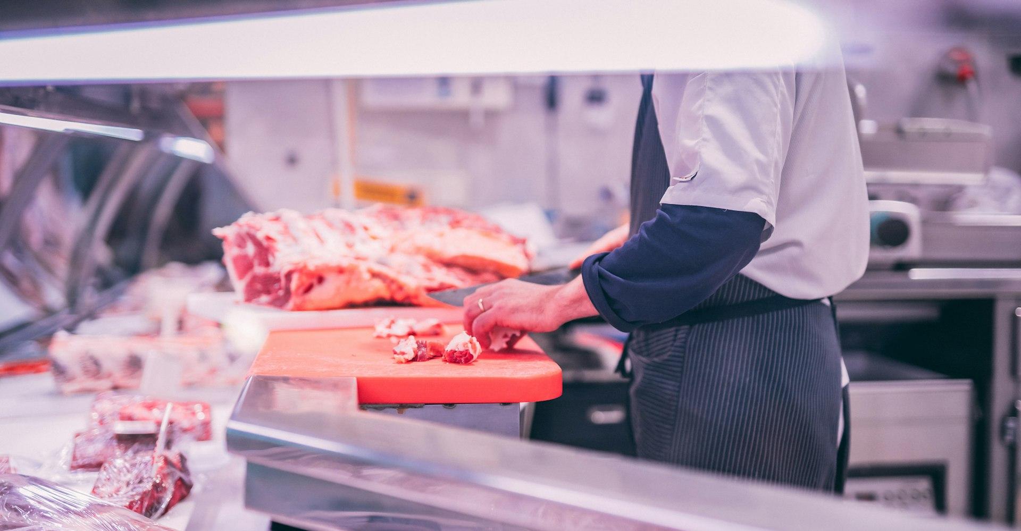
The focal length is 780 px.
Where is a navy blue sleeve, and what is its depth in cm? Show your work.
Location: (671, 263)
Edge pixels: (593, 302), (761, 219)
Apparent size = √((761 − 593)² + (302 − 219)²) = 187 px
Real size ≈ 26.7 cm
Distance from the camera = focal length × real size ÷ apparent size = 780 × 26.7 ÷ 187 = 111.4 cm
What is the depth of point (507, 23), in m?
1.056
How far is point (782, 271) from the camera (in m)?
1.304
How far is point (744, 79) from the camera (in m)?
1.093
